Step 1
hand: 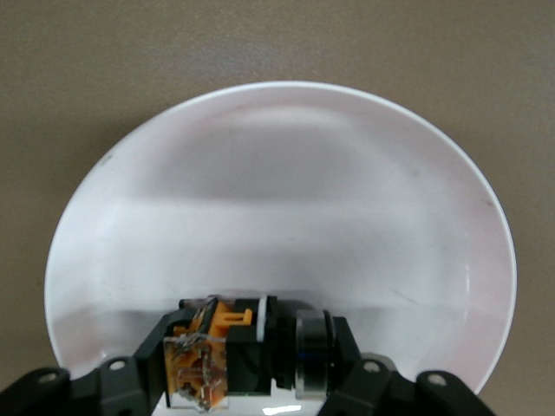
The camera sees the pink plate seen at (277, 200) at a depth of 13.6 centimetres.
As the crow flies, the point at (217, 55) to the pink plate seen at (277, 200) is 5.9 centimetres.
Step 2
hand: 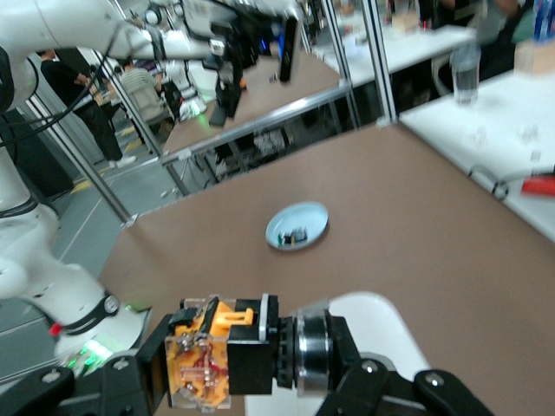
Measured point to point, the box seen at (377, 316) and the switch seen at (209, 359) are 41.5 centimetres apart.
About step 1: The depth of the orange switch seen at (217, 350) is 12.2 centimetres.
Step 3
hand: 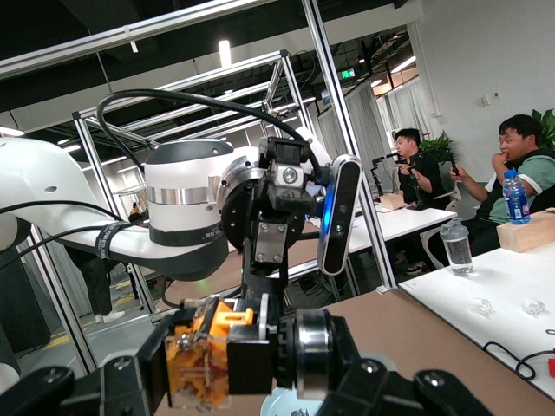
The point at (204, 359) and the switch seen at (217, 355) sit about 0.5 centimetres from each other.
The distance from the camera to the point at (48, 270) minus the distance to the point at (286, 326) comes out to 99.5 centimetres.
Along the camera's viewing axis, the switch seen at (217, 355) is 12.6 centimetres out.
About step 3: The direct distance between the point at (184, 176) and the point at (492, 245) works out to 199.0 centimetres.
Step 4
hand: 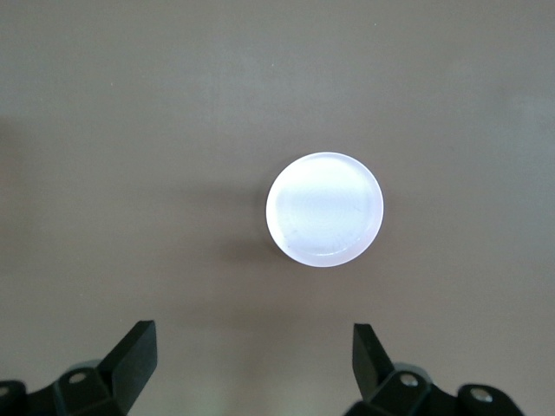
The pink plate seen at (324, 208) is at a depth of 54.3 centimetres.
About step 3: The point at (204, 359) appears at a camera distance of 12.6 centimetres.
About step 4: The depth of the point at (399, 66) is 50.2 centimetres.
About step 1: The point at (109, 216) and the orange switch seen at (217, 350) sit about 6.6 centimetres from each other.
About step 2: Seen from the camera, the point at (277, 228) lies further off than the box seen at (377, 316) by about 50.3 centimetres.
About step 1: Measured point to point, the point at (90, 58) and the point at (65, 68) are 1.0 centimetres apart.
